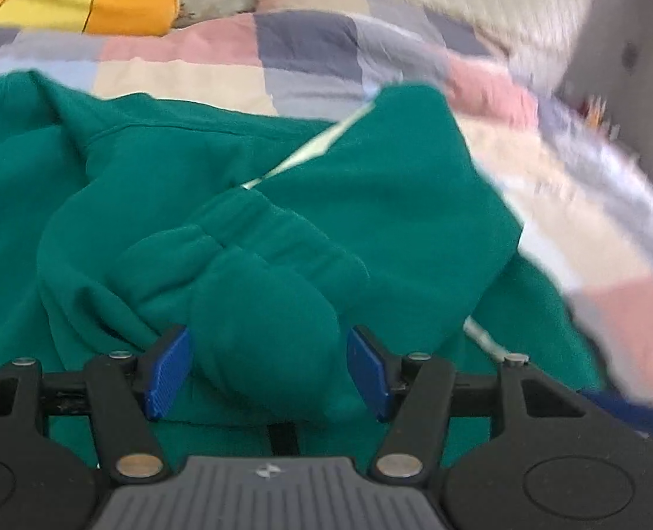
what depth is the checked quilt @ (307, 40) at
In m, please. Leave out the unit. 0.667
What is the depth value of the green hoodie @ (366, 191)? In m, please. Leave out the unit. 0.339
Between the green hoodie @ (366, 191) and the surface at (641, 156), what's the distance? In m, please. Leave out the unit. 1.647
distance from camera to the surface at (172, 188)? In m, please. Leave out the unit. 0.327
Does the camera see the surface at (546, 204) from a shorter distance than the surface at (599, 311)? no
